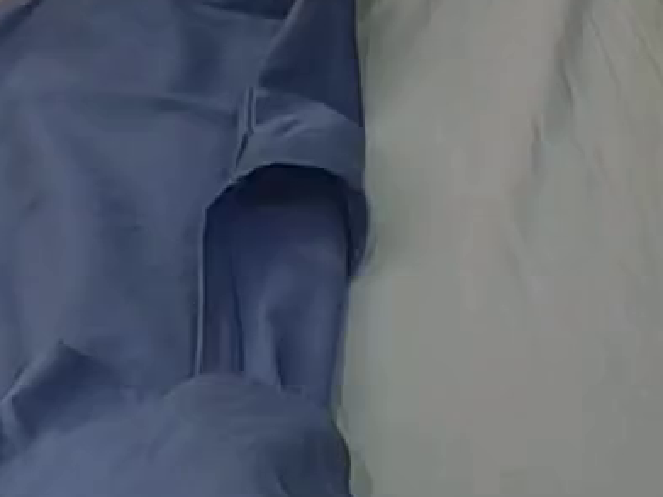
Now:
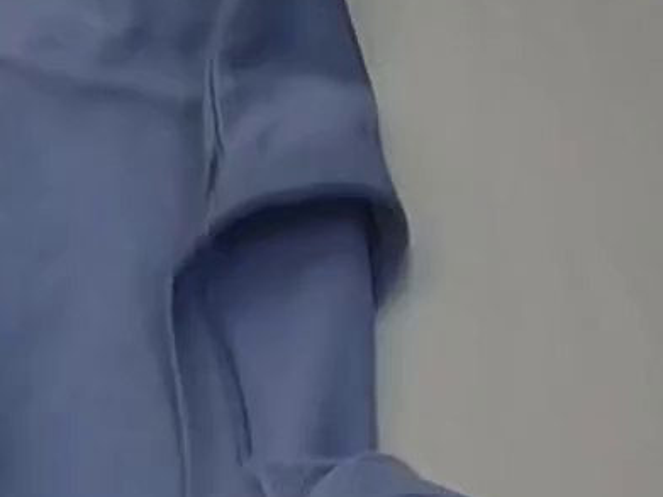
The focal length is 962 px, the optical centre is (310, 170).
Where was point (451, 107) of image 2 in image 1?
[503, 423]
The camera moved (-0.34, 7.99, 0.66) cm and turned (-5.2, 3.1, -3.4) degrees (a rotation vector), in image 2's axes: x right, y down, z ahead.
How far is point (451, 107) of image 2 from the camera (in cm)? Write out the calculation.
In image 1: (503, 423)
Lens distortion: too large to triangulate
Estimated depth ≈ 31.4 cm
